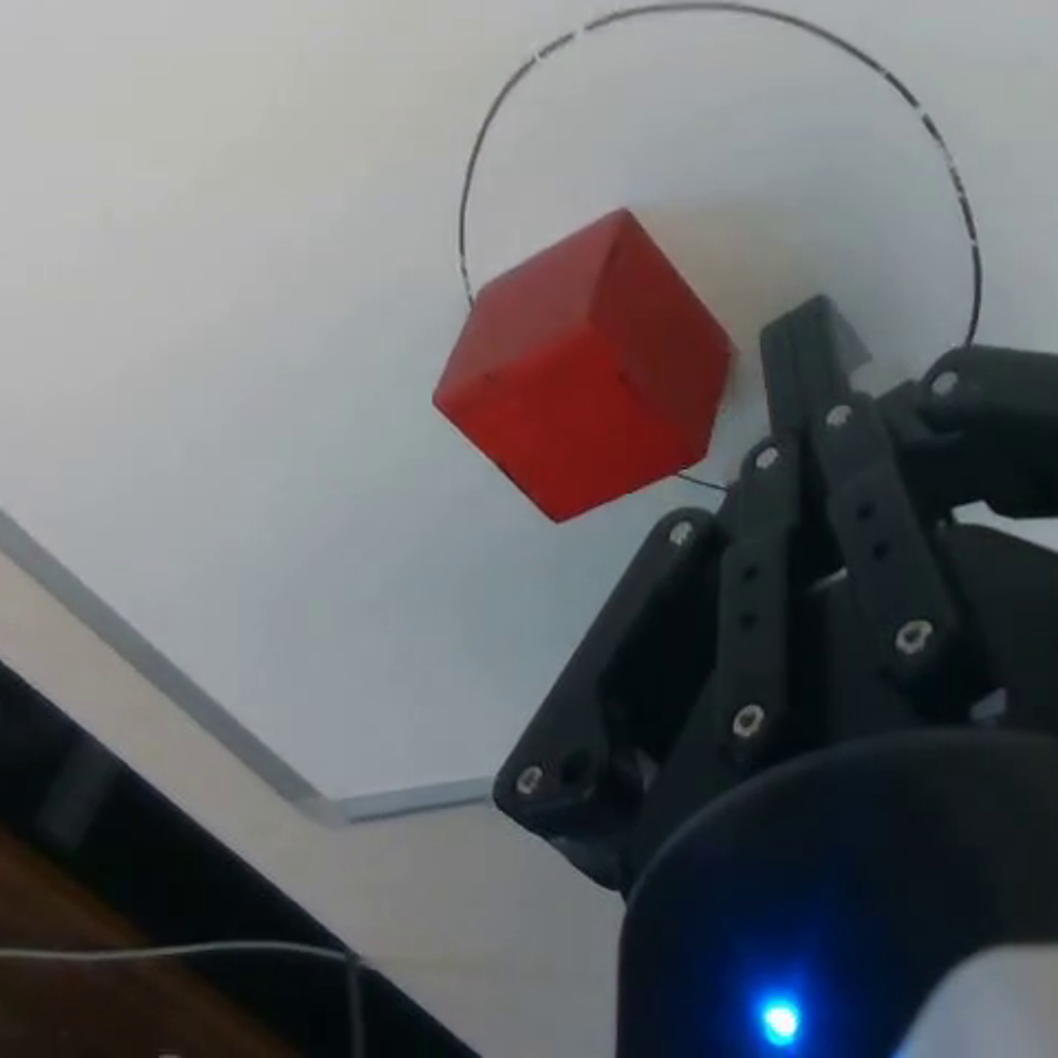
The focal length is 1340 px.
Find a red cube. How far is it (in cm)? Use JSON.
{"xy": [589, 362], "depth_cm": 30.4}
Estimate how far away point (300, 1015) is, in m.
0.900
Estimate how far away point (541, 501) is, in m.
0.341
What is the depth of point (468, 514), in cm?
42.5
